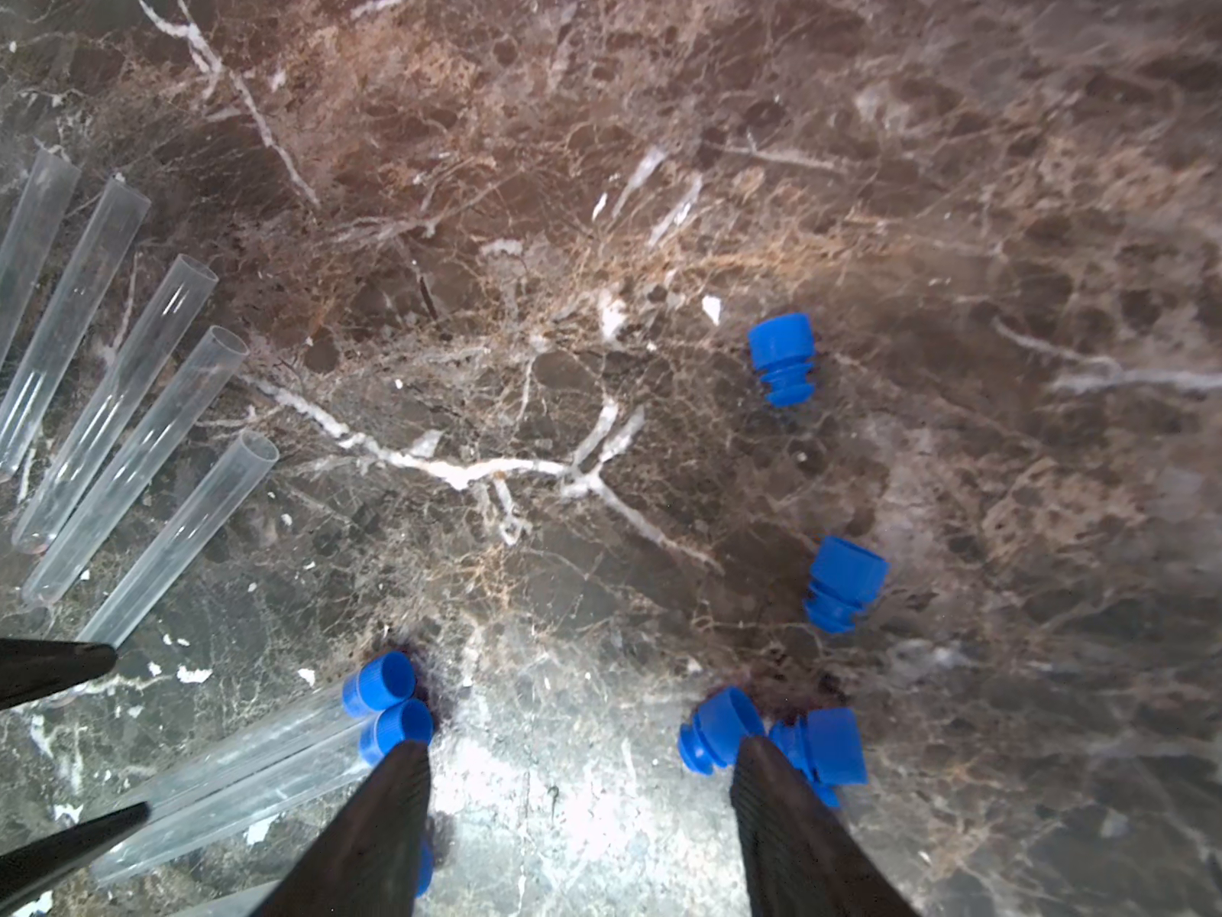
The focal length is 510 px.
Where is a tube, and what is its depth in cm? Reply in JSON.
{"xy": [119, 212], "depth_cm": 24.1}
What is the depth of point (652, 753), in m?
0.146
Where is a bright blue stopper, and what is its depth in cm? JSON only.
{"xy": [725, 720], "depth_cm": 12.8}
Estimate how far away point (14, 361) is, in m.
0.258
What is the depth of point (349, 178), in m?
0.200
